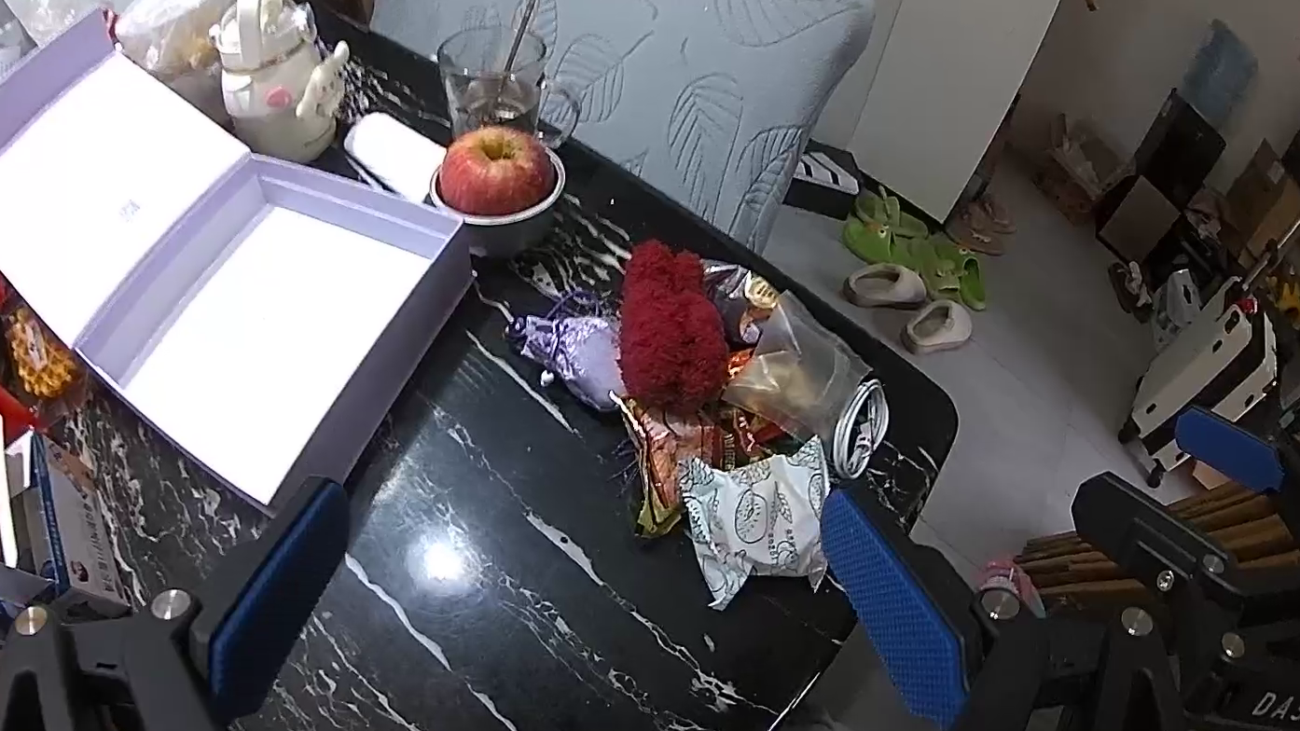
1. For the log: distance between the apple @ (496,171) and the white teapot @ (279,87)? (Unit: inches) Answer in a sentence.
Measured in 3D, the distance from the apple @ (496,171) to the white teapot @ (279,87) is 8.8 inches.
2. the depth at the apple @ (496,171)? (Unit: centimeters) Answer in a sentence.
The apple @ (496,171) sits 37.2 centimeters from the camera.
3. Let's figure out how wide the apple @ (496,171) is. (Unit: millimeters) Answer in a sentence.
Side to side, the width of the apple @ (496,171) is about 80 millimeters.
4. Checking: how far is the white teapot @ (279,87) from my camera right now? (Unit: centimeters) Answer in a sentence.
The white teapot @ (279,87) appears at a camera distance of 40.8 centimeters.
